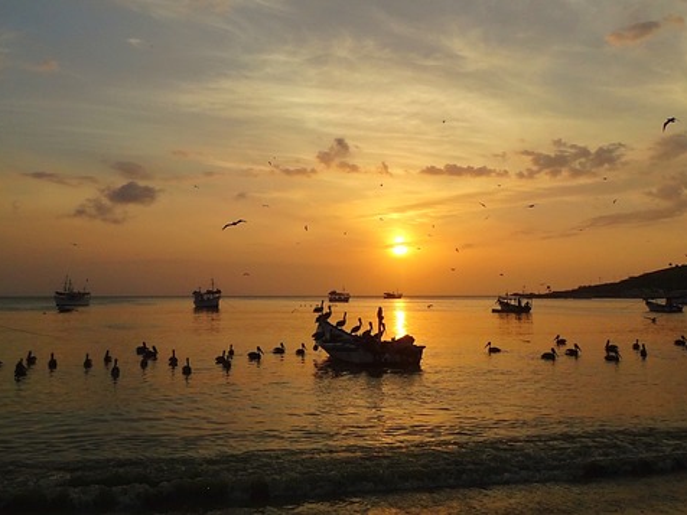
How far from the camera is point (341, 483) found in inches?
611

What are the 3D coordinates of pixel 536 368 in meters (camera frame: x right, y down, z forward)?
(11.59, 6.69, 39.96)

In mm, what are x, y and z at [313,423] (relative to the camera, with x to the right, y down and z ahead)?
(-1009, 5702, 23001)

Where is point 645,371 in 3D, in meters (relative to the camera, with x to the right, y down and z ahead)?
(17.16, 6.48, 37.53)

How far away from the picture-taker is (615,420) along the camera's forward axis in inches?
900

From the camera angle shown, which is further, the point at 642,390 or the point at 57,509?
the point at 642,390

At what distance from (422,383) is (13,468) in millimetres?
20710

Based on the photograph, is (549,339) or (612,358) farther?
(549,339)

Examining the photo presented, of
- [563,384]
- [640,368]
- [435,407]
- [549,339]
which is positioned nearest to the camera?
[435,407]

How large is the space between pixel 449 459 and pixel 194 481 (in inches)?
252

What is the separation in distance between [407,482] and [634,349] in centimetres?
3896

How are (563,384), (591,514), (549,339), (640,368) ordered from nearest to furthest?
(591,514) < (563,384) < (640,368) < (549,339)

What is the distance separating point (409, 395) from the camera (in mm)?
29214

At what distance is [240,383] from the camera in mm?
33644

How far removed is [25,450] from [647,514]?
53.3ft

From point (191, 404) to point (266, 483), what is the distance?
1267cm

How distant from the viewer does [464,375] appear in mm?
36525

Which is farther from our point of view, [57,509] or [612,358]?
[612,358]

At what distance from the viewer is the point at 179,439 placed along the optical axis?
67.8 ft

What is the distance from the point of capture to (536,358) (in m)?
46.4

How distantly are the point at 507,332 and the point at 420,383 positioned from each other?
45696mm

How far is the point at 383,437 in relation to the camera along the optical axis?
803 inches

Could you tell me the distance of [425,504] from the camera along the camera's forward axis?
46.7 feet
